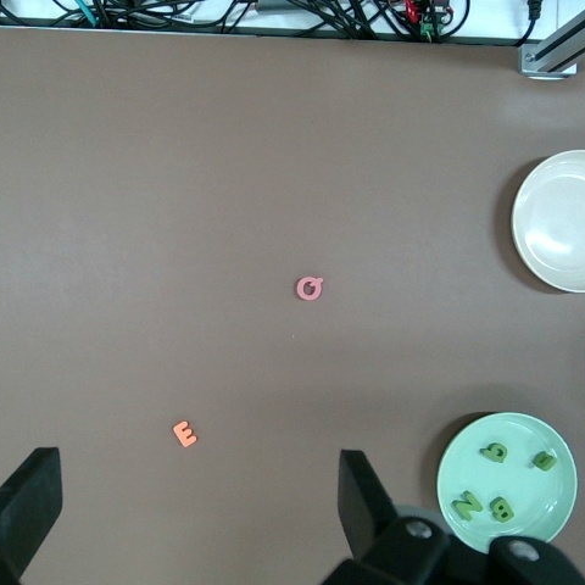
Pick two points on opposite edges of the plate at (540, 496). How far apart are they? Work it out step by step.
True span: about 19.2 cm
Opposite edges: (438, 492), (575, 467)
Span in the image = sqrt((575 - 438)^2 + (492 - 467)^2) = 139 px
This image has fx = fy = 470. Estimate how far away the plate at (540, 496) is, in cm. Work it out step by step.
Distance from the camera = focal length * true span / span in the image = 470 * 19.2 / 139 = 64.9 cm
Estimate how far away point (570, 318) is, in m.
0.68
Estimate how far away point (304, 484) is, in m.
0.66
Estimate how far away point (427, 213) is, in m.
0.67
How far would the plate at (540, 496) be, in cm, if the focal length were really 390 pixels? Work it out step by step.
Distance from the camera = focal length * true span / span in the image = 390 * 19.2 / 139 = 53.9 cm
